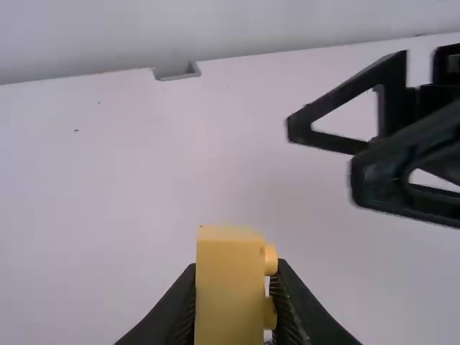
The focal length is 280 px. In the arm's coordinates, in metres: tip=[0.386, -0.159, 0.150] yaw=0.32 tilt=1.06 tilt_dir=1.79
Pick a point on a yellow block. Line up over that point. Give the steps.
Yellow block: pixel (230, 287)
Spot straight below the gripper: (237, 277)
Offset right in the picture ≈ -0.006 m
Offset up in the picture ≈ -0.008 m
Picture right, in the arm's axes = (cos(yaw), sin(yaw)) = (cos(0.32), sin(0.32)) = (0.949, 0.315)
Picture up, in the arm's axes = (-sin(yaw), cos(yaw)) = (-0.315, 0.949)
Move = offset right × picture right + offset up × picture up = -0.006 × (0.949, 0.315) + (-0.008) × (-0.315, 0.949) = (-0.003, -0.009) m
Goal = tip + move = (0.386, -0.159) + (-0.003, -0.009) = (0.383, -0.168) m
Distance to move = √((-0.003)² + (-0.009)²) = 0.009 m
Lined up before the move (within 0.02 m)? 0.009 < 0.02, so yes
